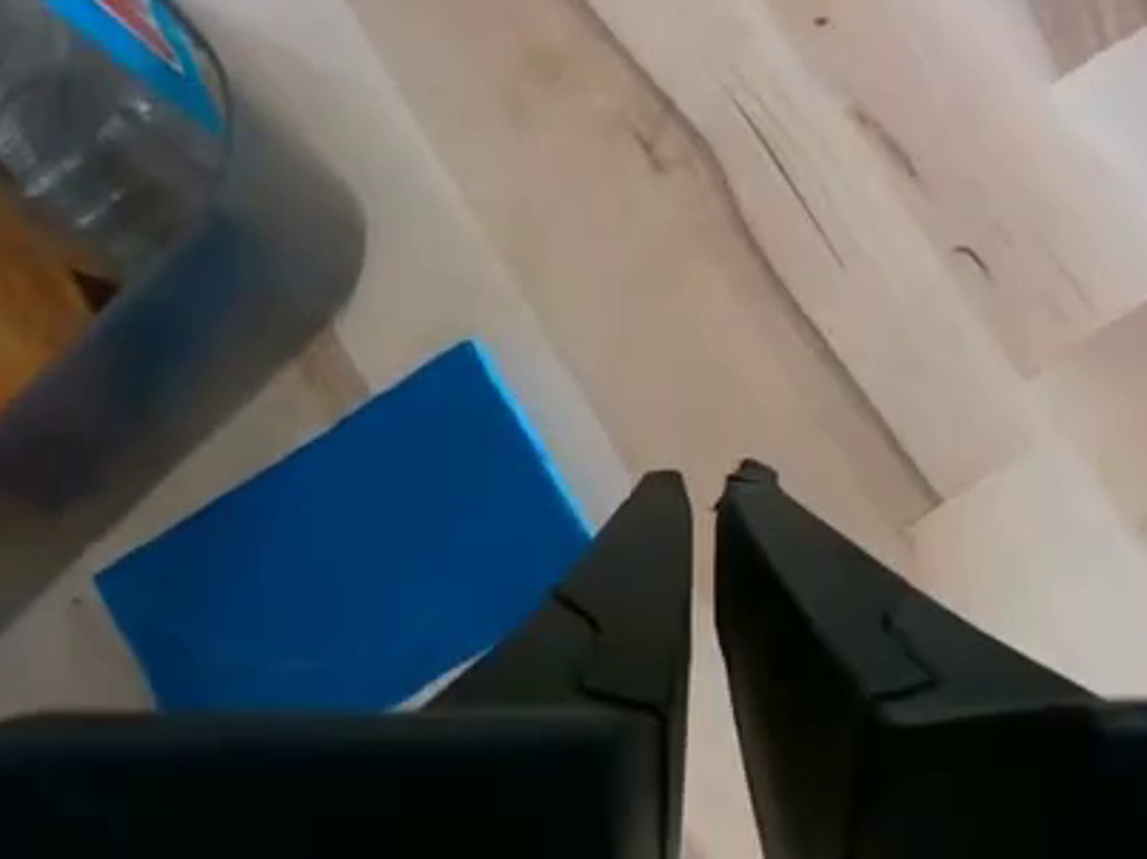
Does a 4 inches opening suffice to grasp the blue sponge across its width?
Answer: yes
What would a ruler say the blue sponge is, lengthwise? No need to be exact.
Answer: 4 inches
